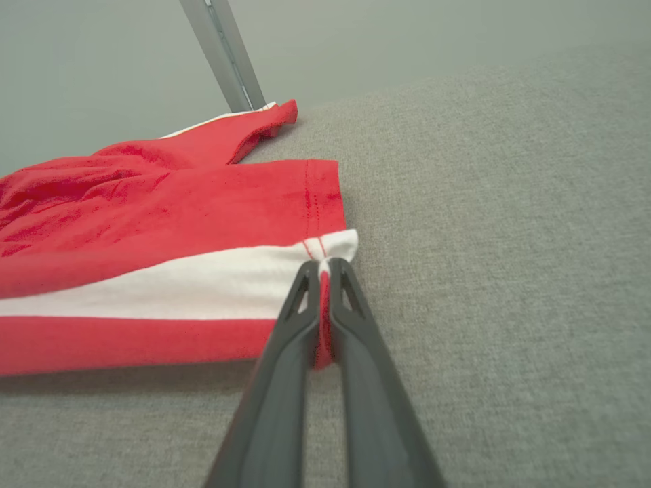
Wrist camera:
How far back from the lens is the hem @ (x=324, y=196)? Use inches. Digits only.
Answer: 7.1
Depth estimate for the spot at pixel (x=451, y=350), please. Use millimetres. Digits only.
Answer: 128
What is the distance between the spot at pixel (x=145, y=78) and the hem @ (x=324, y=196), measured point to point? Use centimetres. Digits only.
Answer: 62.5
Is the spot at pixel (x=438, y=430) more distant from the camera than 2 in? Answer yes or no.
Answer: yes
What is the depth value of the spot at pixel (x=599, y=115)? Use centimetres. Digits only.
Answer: 20.7
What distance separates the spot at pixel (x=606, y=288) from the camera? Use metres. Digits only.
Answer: 0.131
